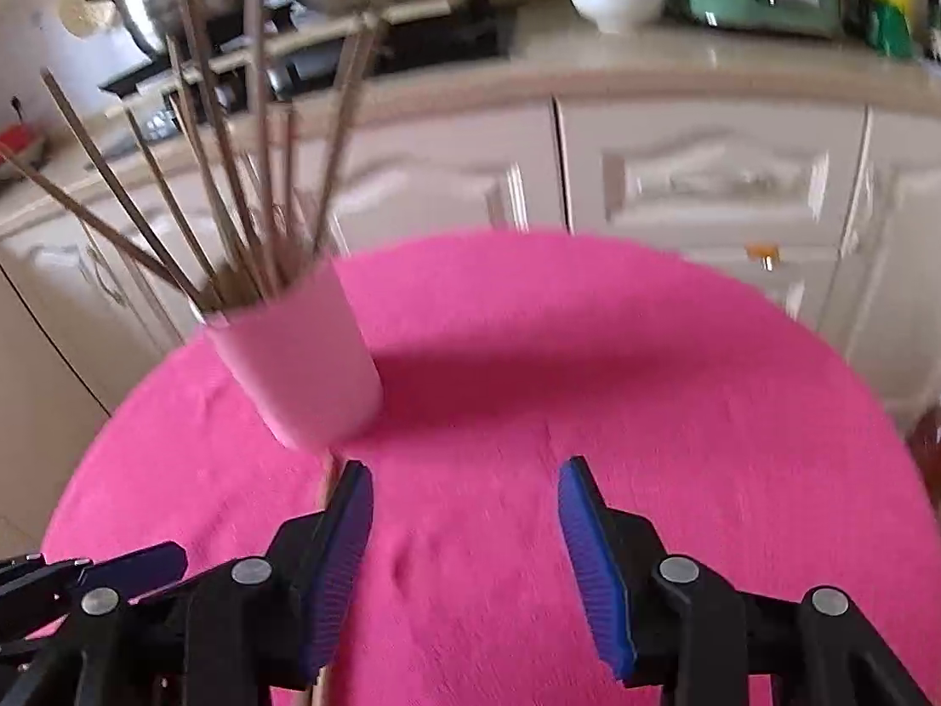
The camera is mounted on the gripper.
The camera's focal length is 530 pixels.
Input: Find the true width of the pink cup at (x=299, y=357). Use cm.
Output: 7.4 cm
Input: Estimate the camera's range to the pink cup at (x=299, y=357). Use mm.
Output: 263 mm
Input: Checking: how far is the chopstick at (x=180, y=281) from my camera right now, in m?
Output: 0.245 m
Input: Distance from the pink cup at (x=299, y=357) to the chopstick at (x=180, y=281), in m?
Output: 0.077 m
